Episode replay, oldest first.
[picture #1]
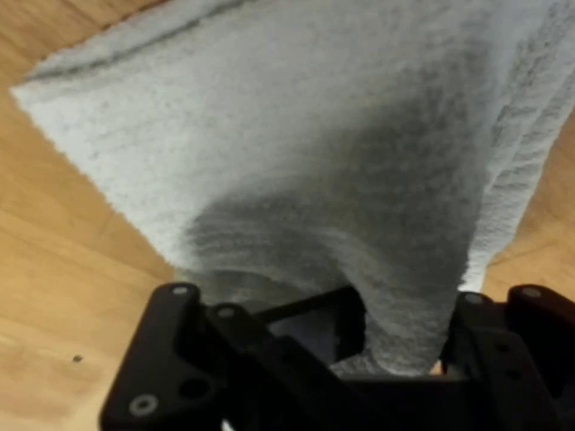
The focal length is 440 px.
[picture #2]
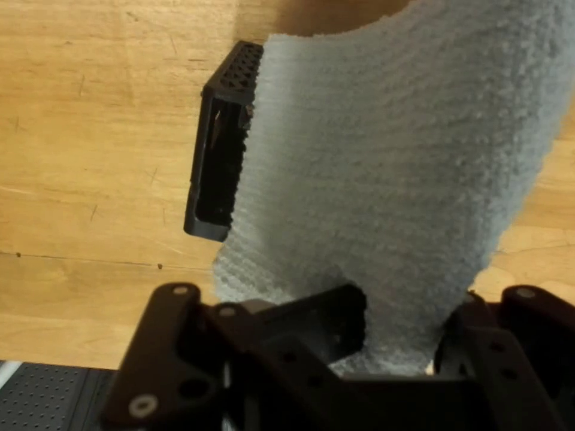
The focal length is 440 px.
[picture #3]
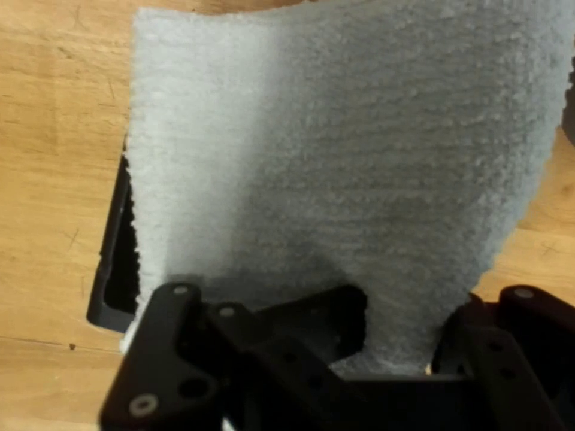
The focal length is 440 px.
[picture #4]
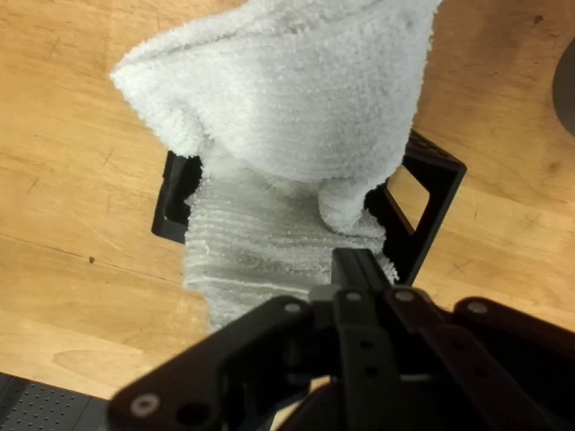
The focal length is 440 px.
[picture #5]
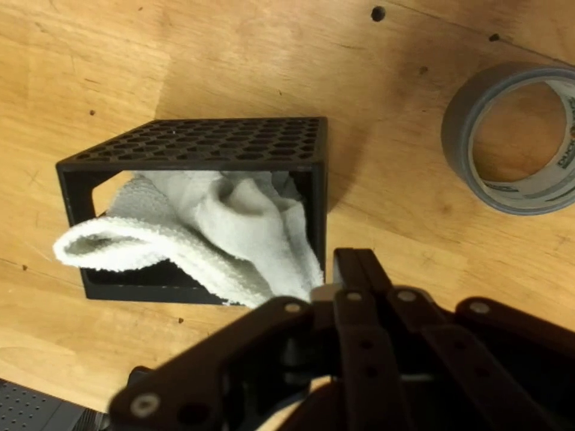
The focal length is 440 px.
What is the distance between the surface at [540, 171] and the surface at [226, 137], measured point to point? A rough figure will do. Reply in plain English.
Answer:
Between the surface at [540, 171] and the surface at [226, 137], the distance is 0.23 m.
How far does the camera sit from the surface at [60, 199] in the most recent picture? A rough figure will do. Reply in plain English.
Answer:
Relative to the camera, the surface at [60, 199] in the most recent picture sits at a depth of 0.37 m.
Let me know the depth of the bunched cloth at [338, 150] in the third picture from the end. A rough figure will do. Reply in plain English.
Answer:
The camera sees the bunched cloth at [338, 150] in the third picture from the end at a depth of 0.13 m.
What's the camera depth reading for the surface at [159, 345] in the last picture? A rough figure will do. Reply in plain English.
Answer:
The scene depth at the surface at [159, 345] in the last picture is 0.42 m.
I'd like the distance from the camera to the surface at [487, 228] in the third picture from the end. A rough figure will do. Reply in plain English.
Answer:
Looking through the camera, the surface at [487, 228] in the third picture from the end is about 0.12 m away.
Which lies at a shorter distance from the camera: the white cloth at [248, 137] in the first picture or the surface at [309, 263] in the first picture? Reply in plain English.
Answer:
Of the white cloth at [248, 137] in the first picture and the surface at [309, 263] in the first picture, the lower depth value goes to the white cloth at [248, 137] in the first picture.
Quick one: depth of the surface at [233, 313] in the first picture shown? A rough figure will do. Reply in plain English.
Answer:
Looking through the camera, the surface at [233, 313] in the first picture shown is about 0.11 m away.
